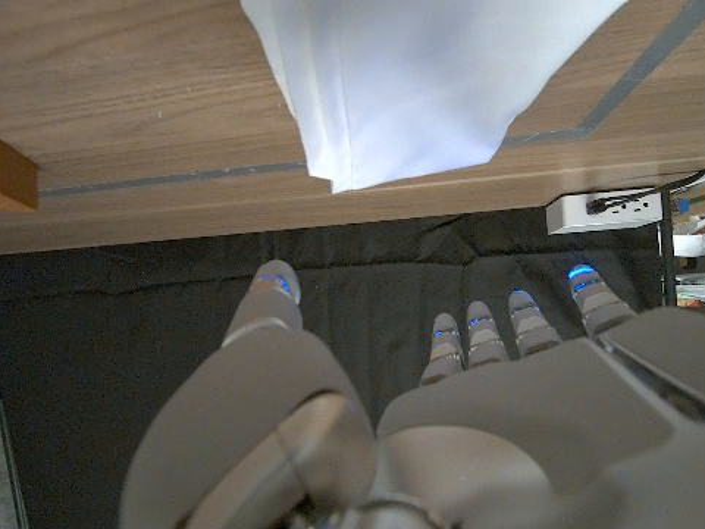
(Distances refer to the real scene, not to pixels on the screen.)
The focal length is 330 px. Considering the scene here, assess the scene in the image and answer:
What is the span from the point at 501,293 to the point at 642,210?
26.3 cm

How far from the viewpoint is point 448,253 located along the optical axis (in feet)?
2.096

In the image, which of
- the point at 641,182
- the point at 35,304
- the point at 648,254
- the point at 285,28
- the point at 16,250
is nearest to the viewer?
the point at 285,28

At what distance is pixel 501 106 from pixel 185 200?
0.375m

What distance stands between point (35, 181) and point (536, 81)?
15.65 inches

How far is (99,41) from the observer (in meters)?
0.182

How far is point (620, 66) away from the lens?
0.189m

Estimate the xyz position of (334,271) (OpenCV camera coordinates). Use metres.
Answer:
(-0.033, 0.014, 0.694)

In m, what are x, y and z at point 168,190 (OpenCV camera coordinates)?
(-0.196, -0.073, 0.394)

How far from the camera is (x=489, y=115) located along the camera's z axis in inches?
7.07

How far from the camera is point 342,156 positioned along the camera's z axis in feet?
0.571

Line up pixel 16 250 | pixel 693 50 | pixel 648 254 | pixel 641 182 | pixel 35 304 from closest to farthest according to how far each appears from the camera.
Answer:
1. pixel 693 50
2. pixel 641 182
3. pixel 648 254
4. pixel 16 250
5. pixel 35 304

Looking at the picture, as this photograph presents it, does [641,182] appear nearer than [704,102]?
No

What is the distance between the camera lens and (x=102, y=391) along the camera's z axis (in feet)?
2.768

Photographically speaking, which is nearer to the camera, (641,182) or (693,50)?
(693,50)

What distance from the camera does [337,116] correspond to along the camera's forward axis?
0.154m

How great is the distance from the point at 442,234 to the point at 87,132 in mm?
525

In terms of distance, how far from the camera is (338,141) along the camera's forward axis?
0.164 m

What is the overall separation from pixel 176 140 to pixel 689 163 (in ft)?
1.798

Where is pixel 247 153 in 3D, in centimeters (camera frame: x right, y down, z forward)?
(-8.8, -8.8, 30.4)

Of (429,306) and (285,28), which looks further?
(429,306)

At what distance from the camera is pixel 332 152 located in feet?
0.554

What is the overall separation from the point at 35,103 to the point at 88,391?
0.833m
